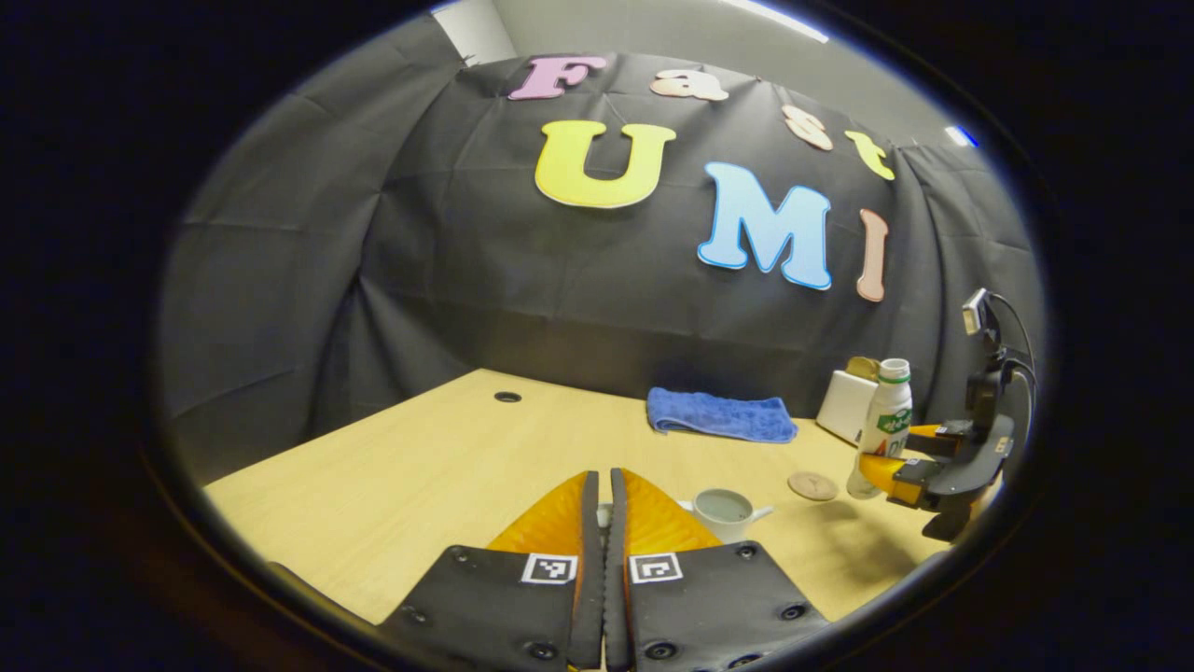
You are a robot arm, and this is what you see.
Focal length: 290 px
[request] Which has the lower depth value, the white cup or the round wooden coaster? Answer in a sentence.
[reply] The white cup is closer.
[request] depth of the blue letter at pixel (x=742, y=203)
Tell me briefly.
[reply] About 61.5 centimeters from the camera.
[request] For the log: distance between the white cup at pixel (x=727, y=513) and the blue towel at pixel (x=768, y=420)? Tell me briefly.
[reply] approx 44.3 centimeters
